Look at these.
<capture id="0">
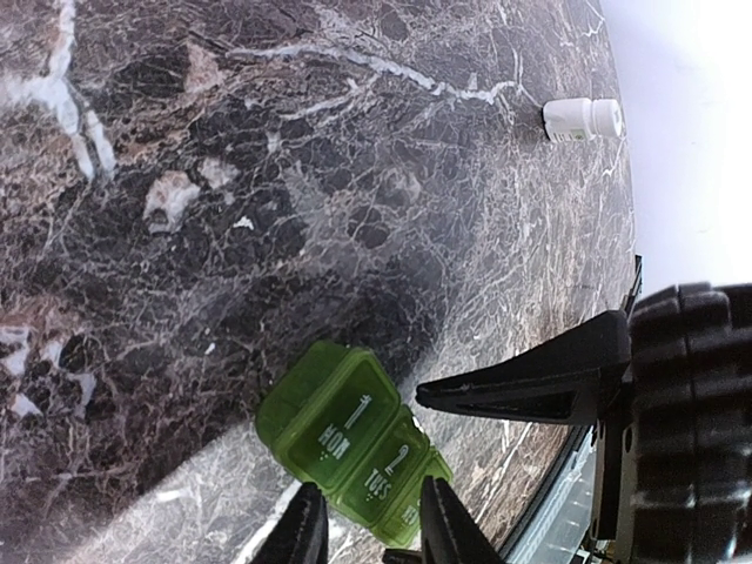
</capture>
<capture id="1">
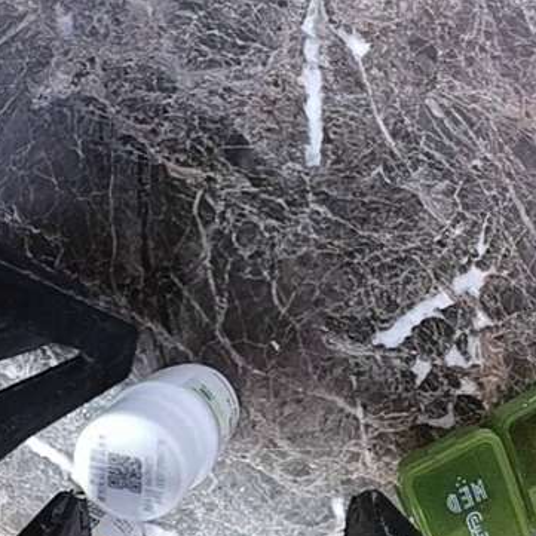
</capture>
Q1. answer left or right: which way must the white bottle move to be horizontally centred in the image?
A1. Right.

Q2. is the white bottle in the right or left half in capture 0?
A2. Right.

